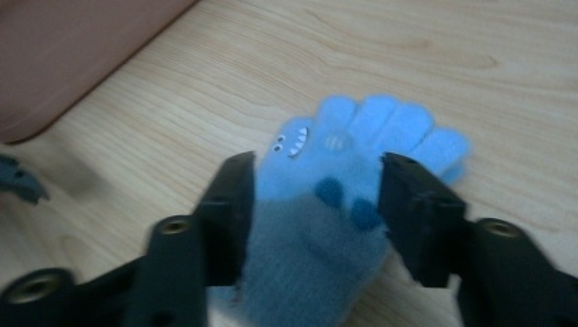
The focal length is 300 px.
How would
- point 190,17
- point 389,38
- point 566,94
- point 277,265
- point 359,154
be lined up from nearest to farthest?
point 277,265 < point 359,154 < point 566,94 < point 389,38 < point 190,17

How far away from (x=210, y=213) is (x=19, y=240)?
0.165 metres

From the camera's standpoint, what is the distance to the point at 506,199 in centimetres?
13.8

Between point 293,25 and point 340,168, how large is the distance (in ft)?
0.481

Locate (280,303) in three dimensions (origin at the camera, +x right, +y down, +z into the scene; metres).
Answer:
(-0.003, 0.048, 0.102)

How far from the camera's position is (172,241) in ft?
0.205

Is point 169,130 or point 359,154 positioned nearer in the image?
point 359,154

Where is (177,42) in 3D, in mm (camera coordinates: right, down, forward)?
(-89, -97, 238)

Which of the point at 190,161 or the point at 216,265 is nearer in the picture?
the point at 216,265

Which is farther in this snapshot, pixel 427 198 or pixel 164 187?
pixel 164 187

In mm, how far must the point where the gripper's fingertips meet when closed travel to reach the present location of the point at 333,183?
19

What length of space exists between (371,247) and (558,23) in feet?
0.674

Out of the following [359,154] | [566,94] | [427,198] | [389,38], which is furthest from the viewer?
[389,38]

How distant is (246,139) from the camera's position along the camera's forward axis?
178mm

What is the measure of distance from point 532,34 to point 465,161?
112 millimetres

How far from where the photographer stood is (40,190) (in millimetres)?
139

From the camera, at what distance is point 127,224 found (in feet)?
0.526

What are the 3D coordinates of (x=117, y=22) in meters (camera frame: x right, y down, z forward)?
(-0.124, -0.102, 0.214)

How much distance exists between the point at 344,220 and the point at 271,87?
0.367 feet

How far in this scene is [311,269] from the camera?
0.360ft

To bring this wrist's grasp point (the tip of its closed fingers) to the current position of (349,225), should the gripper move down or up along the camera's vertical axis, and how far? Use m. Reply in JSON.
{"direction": "down", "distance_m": 0.018}

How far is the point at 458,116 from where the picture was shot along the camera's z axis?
16.5 centimetres

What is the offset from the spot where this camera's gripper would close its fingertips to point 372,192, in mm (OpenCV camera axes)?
(25, 6, 8)

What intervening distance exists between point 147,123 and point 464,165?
19.1cm

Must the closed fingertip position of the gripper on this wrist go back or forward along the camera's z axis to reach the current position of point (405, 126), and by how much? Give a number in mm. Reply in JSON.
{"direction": "forward", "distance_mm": 33}

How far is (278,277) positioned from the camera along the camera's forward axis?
0.343 feet

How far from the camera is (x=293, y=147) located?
0.493ft
